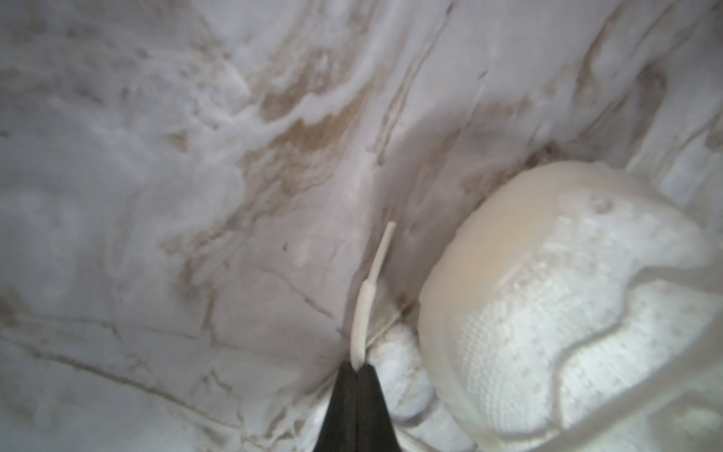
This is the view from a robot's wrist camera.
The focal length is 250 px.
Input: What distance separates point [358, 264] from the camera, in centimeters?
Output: about 7.9 centimeters
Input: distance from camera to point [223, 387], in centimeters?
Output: about 8.6 centimeters
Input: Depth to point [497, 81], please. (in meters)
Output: about 0.069 meters
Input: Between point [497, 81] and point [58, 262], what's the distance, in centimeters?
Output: about 12.9 centimeters
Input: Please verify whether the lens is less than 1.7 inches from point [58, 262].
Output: no
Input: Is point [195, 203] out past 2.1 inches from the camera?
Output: yes
